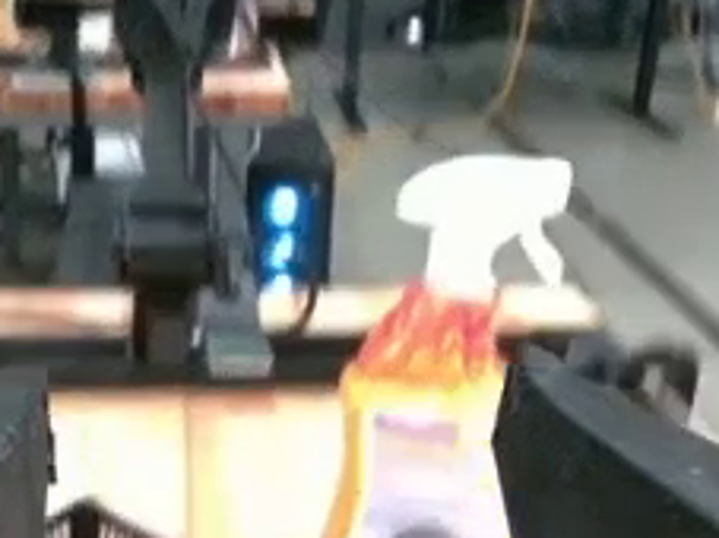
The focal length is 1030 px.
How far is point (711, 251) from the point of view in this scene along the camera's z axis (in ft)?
11.141

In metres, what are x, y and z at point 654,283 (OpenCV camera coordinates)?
(0.831, 0.038, 3.142)

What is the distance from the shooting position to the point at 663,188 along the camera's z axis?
398.3 centimetres

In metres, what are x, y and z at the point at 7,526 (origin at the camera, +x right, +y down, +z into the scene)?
(-0.030, 0.022, 0.084)

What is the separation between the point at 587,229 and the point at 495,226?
119.38 inches

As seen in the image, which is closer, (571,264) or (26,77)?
(26,77)

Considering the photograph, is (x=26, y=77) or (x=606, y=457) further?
(x=26, y=77)

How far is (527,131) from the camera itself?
455.1 centimetres

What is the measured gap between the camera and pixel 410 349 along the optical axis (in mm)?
556

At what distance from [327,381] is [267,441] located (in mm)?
90

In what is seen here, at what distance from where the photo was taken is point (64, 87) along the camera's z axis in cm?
167.0

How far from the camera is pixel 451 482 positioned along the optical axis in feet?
1.883

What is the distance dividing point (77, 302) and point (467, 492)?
480 millimetres

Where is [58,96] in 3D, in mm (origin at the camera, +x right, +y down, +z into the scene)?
(-502, -289, 1666)

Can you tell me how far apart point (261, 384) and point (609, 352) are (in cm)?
28.8

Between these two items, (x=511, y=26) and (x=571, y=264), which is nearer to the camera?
(x=571, y=264)

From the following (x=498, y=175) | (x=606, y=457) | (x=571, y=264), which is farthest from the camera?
(x=571, y=264)

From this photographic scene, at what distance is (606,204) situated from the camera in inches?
147.44

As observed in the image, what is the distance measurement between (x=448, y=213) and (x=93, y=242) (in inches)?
84.28

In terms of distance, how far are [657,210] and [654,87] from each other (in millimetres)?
1545

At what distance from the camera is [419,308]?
0.556 m

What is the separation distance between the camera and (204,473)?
722mm

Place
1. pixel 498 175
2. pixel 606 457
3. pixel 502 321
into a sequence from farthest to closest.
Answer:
1. pixel 502 321
2. pixel 498 175
3. pixel 606 457
